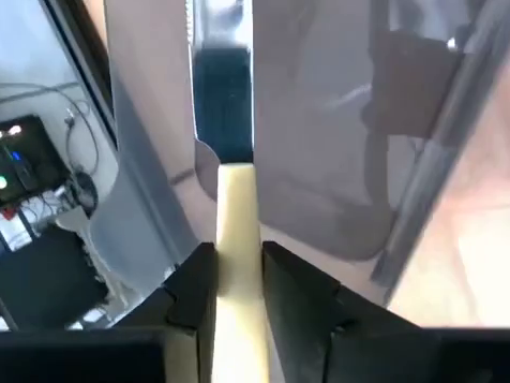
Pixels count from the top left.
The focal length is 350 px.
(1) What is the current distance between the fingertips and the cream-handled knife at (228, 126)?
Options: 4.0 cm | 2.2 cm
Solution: 4.0 cm
